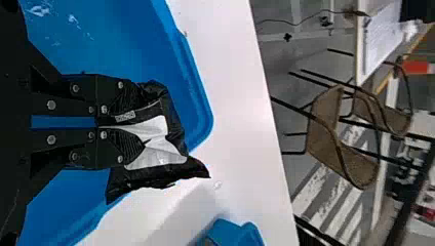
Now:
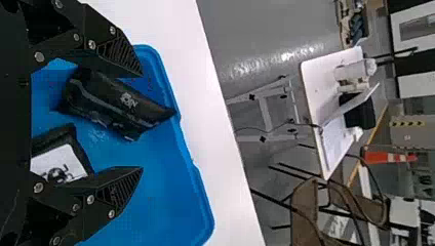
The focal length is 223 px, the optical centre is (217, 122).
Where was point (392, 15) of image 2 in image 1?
out of view
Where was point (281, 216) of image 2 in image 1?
[297, 124]
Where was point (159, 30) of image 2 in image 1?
out of view
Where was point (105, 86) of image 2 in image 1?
out of view
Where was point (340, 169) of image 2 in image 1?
[370, 80]
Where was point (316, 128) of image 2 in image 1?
[361, 18]
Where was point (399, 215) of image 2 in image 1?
[418, 128]
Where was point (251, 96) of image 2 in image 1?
out of view
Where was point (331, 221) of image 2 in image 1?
[347, 131]
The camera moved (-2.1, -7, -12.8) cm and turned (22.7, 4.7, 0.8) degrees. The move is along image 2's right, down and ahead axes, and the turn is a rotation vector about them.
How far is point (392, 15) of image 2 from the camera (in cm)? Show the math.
Match in image 1: out of view, so can't triangulate
Depth by eye ≈ 732.4 cm
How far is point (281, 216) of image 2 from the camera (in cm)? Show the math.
Match in image 1: (297, 124)
Lens distortion: small
Corrected for the turn = (297, 124) rotated by (-22.7, -4.7, -0.8) degrees = (283, 215)
Disparity in x = 283 - 281 = 2 px, too small to triangulate
Depth by eye ≈ 211.2 cm
